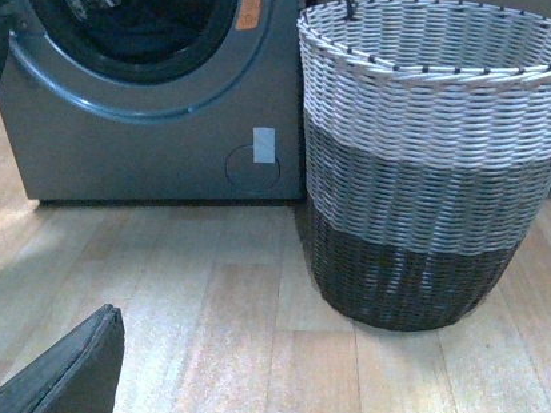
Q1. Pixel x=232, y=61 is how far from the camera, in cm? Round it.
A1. About 94 cm.

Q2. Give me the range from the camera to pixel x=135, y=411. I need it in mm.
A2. It's about 712 mm away.

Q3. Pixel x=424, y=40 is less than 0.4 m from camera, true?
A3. No.

